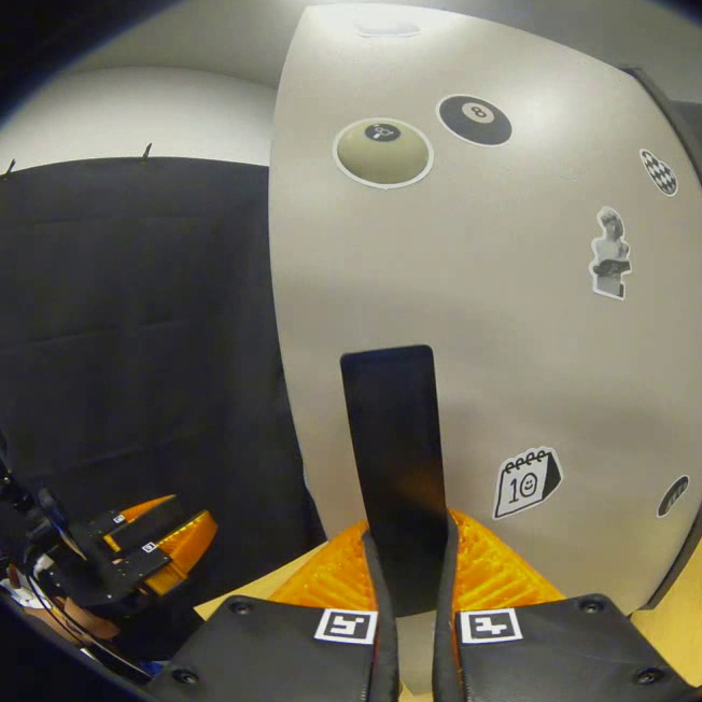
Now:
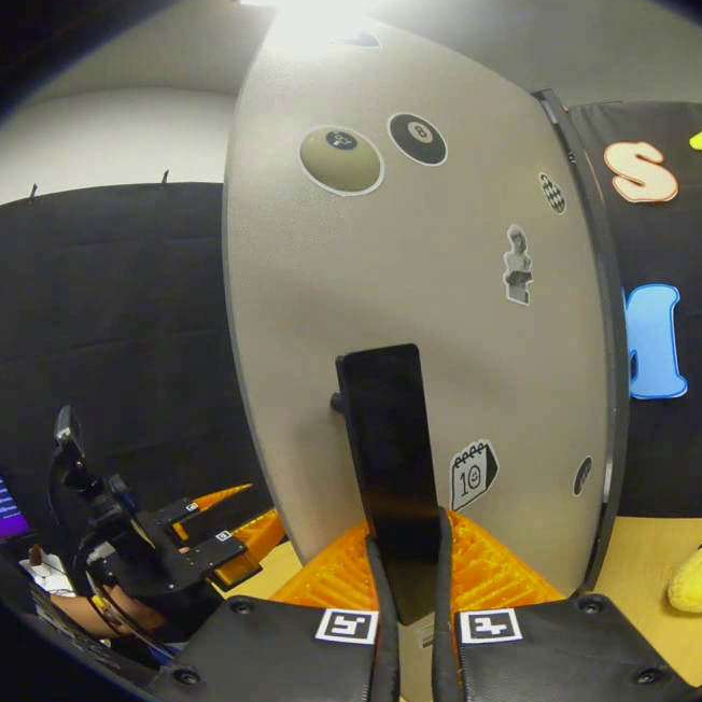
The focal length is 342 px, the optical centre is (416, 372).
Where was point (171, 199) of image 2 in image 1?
[154, 175]
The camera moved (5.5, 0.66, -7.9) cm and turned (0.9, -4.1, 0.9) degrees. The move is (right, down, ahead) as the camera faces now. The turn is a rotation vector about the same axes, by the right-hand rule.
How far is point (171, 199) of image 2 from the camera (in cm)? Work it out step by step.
Match in image 1: (154, 175)
Lens distortion: too large to triangulate
Depth ≈ 72.1 cm
